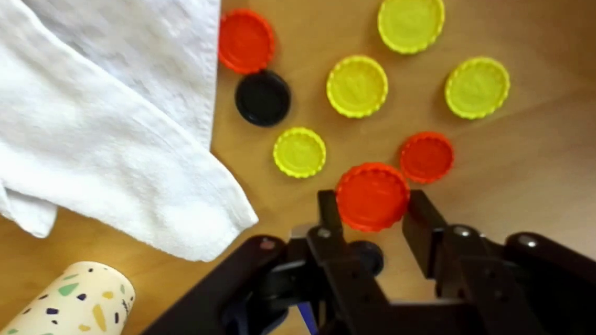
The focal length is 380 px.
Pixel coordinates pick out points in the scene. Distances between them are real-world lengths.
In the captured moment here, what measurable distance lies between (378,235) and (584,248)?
13.8 cm

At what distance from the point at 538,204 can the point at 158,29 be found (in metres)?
0.246

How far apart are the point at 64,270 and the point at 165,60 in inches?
8.52

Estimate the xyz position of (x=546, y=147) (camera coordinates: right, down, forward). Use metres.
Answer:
(0.145, -0.012, 0.222)

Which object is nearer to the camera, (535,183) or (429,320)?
(429,320)

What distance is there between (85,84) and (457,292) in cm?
20.4

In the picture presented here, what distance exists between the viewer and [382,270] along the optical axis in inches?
10.82

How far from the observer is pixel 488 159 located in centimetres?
23.0

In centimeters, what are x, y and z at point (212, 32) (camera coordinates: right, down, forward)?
(-4.3, -6.7, 19.2)

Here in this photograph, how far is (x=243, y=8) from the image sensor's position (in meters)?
0.198

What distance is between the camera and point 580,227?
9.79 inches

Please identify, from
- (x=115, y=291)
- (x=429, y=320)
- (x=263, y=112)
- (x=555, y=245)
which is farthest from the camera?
(x=115, y=291)

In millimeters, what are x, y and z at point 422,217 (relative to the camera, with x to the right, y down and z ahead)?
(46, 19, 143)

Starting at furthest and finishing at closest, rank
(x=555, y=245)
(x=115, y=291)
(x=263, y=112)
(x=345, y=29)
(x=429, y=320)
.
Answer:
(x=115, y=291) → (x=263, y=112) → (x=345, y=29) → (x=555, y=245) → (x=429, y=320)

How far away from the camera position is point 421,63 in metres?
0.204

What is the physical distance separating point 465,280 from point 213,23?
15.9 cm

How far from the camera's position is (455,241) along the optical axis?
12.0cm

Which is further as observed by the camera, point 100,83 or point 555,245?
point 100,83

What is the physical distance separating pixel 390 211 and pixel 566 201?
147 mm

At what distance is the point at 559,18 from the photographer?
0.610 feet

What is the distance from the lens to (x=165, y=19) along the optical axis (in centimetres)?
18.6

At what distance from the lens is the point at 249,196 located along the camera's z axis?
10.33 inches
